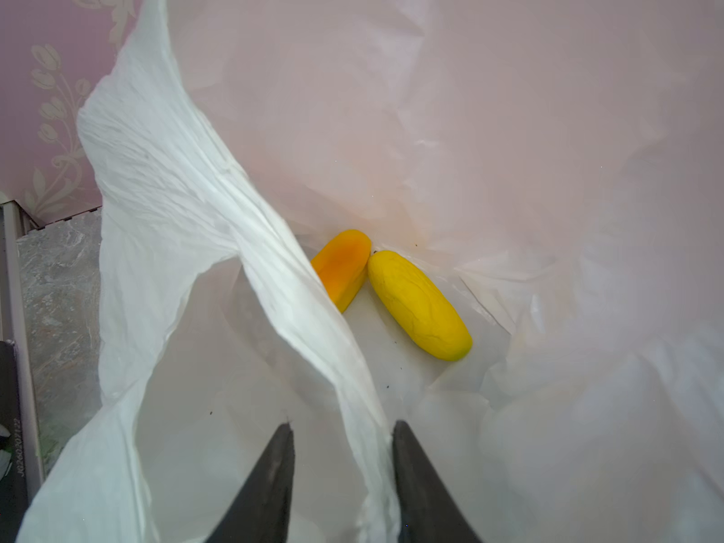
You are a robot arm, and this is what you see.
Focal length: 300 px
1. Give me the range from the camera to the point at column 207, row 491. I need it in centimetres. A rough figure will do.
Close to 21 centimetres.
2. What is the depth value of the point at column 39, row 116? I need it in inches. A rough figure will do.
I'd estimate 13 inches.
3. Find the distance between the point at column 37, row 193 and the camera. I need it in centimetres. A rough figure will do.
The point at column 37, row 193 sits about 37 centimetres away.
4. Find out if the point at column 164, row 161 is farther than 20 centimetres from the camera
nope
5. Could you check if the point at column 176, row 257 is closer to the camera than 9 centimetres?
nope
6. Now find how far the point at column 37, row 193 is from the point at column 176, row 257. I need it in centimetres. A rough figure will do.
About 45 centimetres, straight-line.
